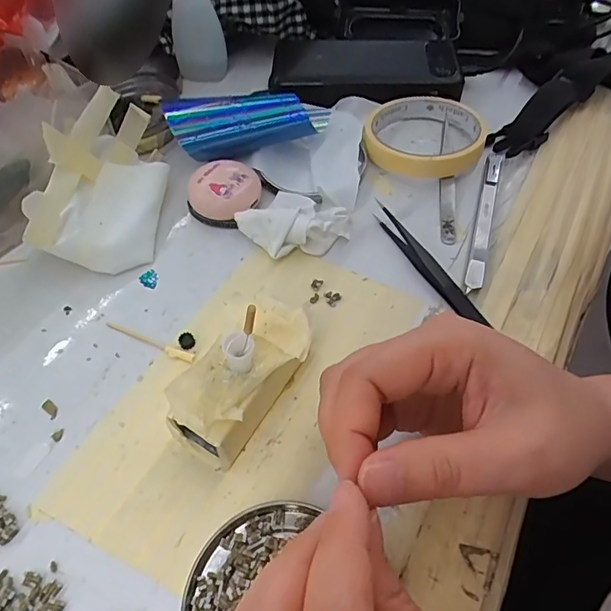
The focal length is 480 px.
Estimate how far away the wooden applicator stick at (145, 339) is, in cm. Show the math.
Opposite edges: (107, 325), (194, 358)
Actual span across the view ≈ 5.3 cm
Span in the image = √((194 − 107)² + (358 − 325)²) = 93 px
Depth = focal length × actual span / span in the image = 480 × 5.3 / 93 = 27.4 cm
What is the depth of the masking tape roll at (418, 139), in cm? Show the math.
Opposite edges: (363, 134), (486, 139)
Actual span across the view ≈ 9.3 cm
Span in the image = √((486 − 363)² + (139 − 134)²) = 123 px
Depth = focal length × actual span / span in the image = 480 × 9.3 / 123 = 36.3 cm
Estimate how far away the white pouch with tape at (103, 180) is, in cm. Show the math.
Opposite edges: (100, 86), (99, 272)
Actual span across the view ≈ 11.9 cm
Span in the image = √((100 − 99)² + (272 − 86)²) = 186 px
Depth = focal length × actual span / span in the image = 480 × 11.9 / 186 = 30.7 cm
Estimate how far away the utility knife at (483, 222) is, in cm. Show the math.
Opposite edges: (494, 152), (470, 291)
Actual span across the view ≈ 9.4 cm
Span in the image = √((494 − 470)² + (291 − 152)²) = 141 px
Depth = focal length × actual span / span in the image = 480 × 9.4 / 141 = 32.0 cm
